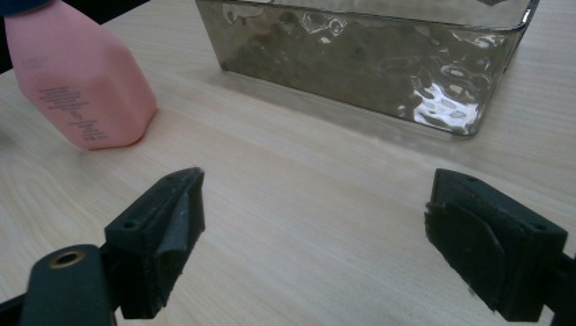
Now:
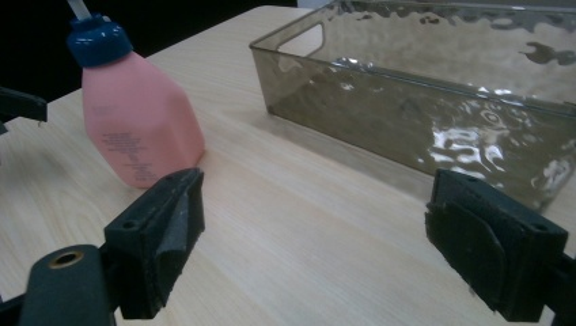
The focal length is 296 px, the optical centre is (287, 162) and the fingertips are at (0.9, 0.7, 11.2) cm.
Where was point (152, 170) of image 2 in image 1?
[100, 127]
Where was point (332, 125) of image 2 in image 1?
[283, 74]
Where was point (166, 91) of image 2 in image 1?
[102, 42]
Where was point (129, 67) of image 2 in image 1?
[56, 14]
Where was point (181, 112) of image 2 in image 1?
[123, 66]
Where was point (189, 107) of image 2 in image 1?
[133, 63]
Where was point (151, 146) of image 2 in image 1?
[93, 100]
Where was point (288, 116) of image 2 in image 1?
[240, 70]
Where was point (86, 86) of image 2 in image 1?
[10, 36]
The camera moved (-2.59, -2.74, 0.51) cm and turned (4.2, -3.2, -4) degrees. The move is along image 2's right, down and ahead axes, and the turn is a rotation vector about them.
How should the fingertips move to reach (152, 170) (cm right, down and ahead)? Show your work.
In image 1: (100, 127)
Lens distortion: small
Without the rotation = (100, 127) rotated by (-4.2, 3.2, 4) degrees = (126, 138)
Disparity in y = 138 - 170 = -32 px
Pixels from centre = 138 - 162 = -24 px
Depth = (focal length * move down - pixels from centre * move ahead) / disparity = (296 * (-2.74) - (-24) * 0.51) / (-32) = (-811.04 - (-12.24)) / (-32) = -798.8 / (-32) = 25.0 cm
Right of the camera = (x - centre x) * depth / focal length = (152 - 287) * 25.0 / 296 = -11.4 cm
Down from the camera = (y - centre y) * depth / focal length = (170 - 162) * 25.0 / 296 = 0.7 cm
From the fingertips = (right, down, depth) - fingertips = (-11.4, 0.7, 25.0) - (0.9, 0.7, 11.2) = (-12.3, 0.0, 13.8) cm
Would closing now pinch that exact spot? no
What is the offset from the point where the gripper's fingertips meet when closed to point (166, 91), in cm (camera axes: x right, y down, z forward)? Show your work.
In image 1: (102, 42)
Lens distortion: small
Without the rotation = (102, 42) rotated by (-4.2, 3.2, 4) degrees = (136, 59)
Disparity in y = 59 - 91 = -32 px
Pixels from centre = 59 - 162 = -103 px
Depth = (focal length * move down - pixels from centre * move ahead) / disparity = (296 * (-2.74) - (-103) * 0.51) / (-32) = (-811.04 - (-52.53)) / (-32) = -758.51 / (-32) = 23.7 cm
Right of the camera = (x - centre x) * depth / focal length = (166 - 287) * 23.7 / 296 = -9.7 cm
Down from the camera = (y - centre y) * depth / focal length = (91 - 162) * 23.7 / 296 = -5.7 cm
From the fingertips = (right, down, depth) - fingertips = (-9.7, -5.7, 23.7) - (0.9, 0.7, 11.2) = (-10.6, -6.4, 12.5) cm
Would closing now pinch that exact spot? no
